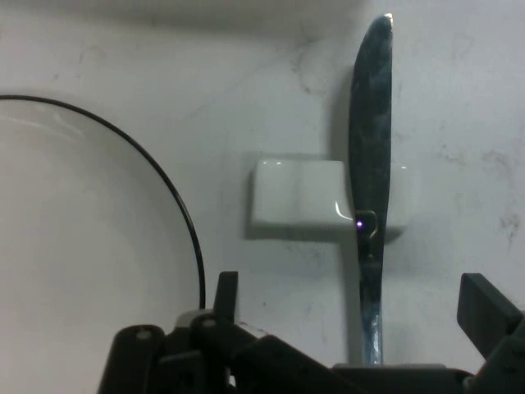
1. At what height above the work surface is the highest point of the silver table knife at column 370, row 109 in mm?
approximately 27mm
